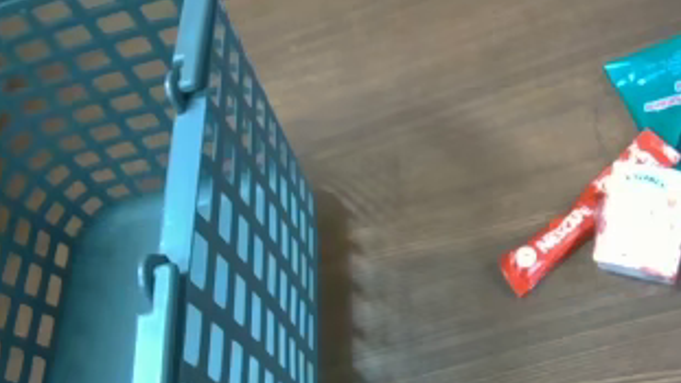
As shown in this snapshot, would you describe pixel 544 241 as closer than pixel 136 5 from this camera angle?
No

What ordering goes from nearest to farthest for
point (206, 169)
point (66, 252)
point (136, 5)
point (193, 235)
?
point (193, 235)
point (206, 169)
point (136, 5)
point (66, 252)

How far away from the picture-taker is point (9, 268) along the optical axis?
1.934 ft

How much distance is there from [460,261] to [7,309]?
36.5cm

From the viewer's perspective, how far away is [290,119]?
684mm

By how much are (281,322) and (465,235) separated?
0.186m

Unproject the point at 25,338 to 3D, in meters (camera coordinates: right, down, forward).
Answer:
(-0.259, 0.121, 0.584)

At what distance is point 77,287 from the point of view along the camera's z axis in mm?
639

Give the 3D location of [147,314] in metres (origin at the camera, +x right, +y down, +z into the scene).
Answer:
(-0.074, 0.047, 0.275)

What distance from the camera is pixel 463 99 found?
623mm

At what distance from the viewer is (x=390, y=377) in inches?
20.23

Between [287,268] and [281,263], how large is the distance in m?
0.012

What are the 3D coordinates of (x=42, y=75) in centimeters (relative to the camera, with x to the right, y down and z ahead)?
(-22.0, -8.6, 53.1)

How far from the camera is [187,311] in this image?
0.299 meters

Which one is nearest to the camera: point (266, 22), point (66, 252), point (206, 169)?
point (206, 169)

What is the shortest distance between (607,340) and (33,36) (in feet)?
1.459

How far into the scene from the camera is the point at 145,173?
64.0 cm

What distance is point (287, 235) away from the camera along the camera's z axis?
0.475 metres

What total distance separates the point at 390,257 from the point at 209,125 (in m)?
0.265

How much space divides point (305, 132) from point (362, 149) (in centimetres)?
6.6

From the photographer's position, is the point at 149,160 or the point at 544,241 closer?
the point at 544,241

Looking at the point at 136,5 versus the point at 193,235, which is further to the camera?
the point at 136,5

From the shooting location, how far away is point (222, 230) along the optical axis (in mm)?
352
